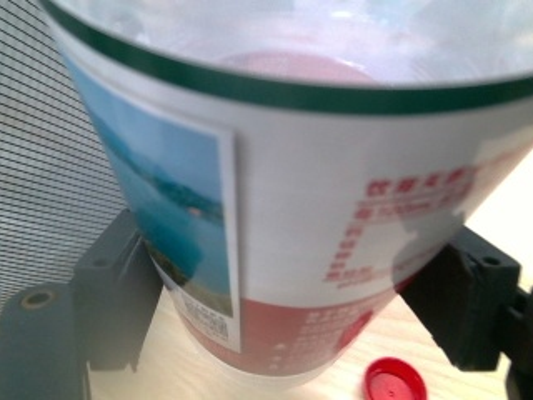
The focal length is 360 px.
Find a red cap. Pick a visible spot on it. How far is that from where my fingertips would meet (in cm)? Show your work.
Where the fingertips would meet: pixel (272, 220), depth ≈ 11.2 cm
Red cap: pixel (393, 382), depth ≈ 20.7 cm
Ahead = object depth - fingertip depth = 20.7 - 11.2 = 9.5 cm
Right of the fingertips ≈ 7.7 cm
Down from the fingertips ≈ 9.9 cm
Total distance = √(ahead² + right² + down²) = √(9.5² + 7.7² + 9.9²) = 15.7 cm
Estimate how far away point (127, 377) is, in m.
0.230
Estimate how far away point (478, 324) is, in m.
0.072
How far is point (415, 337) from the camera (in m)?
0.226
